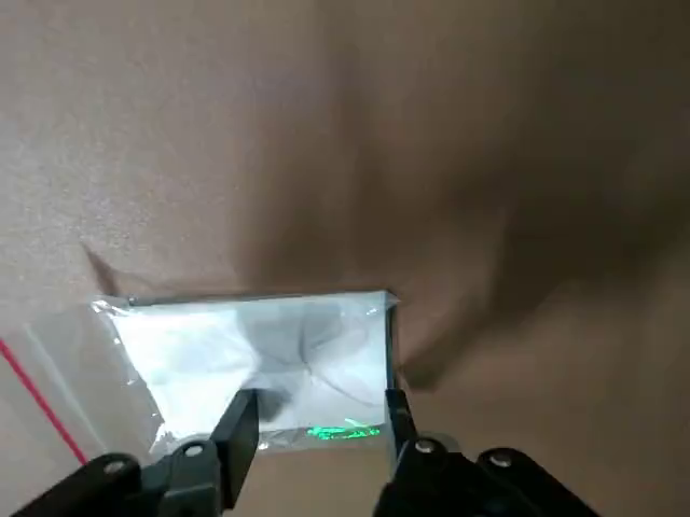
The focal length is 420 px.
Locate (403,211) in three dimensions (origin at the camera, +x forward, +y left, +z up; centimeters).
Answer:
(12.3, -1.7, 1.4)

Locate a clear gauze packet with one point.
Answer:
[260, 357]

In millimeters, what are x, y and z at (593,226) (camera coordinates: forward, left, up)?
(127, -76, 10)

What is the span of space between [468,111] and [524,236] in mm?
45

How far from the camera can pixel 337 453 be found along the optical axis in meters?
0.190

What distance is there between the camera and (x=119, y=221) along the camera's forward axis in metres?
0.121

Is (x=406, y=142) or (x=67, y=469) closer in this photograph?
(x=406, y=142)

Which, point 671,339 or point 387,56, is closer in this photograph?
point 387,56

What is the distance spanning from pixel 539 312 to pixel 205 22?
0.134 meters

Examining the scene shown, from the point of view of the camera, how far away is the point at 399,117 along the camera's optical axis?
0.352ft

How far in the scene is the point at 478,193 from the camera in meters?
0.120

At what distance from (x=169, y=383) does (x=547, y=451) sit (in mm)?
171

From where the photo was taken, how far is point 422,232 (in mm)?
127

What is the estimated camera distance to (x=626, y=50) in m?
0.100

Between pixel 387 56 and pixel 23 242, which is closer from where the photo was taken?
pixel 387 56

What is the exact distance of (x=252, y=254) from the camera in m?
0.129

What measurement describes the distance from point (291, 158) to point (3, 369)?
0.138 metres

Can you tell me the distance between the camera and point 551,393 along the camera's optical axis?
171 mm
